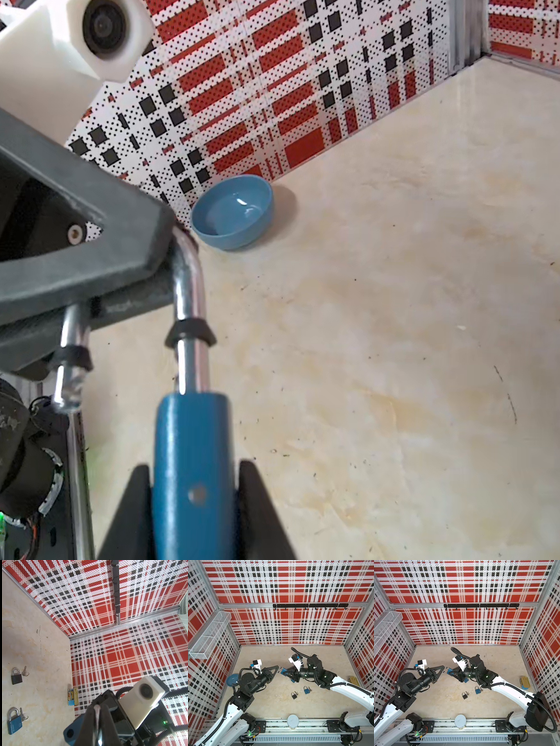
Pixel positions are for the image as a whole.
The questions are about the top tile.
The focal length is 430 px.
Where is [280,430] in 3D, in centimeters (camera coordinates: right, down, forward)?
(-0.4, 12.8, 41.7)

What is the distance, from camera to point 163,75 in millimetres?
549

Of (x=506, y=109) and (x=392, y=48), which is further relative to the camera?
(x=392, y=48)

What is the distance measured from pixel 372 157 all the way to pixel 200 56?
267 millimetres

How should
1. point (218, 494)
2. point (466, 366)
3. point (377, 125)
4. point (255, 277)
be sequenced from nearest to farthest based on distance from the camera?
point (218, 494)
point (466, 366)
point (255, 277)
point (377, 125)

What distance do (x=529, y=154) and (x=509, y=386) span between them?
0.921 feet

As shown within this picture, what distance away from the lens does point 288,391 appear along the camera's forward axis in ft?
1.44

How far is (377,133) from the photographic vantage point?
2.142 ft

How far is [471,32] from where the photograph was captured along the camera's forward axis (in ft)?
2.32

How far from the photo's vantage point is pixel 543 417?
0.38 m

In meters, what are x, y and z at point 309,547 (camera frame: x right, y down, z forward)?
(0.018, 0.190, 0.357)

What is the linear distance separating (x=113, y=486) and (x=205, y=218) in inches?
13.15

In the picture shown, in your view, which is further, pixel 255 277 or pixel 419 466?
pixel 255 277

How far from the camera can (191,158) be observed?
2.094 ft

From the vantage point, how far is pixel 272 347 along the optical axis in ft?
1.55

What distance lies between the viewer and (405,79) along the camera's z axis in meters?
0.74

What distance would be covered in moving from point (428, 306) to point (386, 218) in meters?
0.13
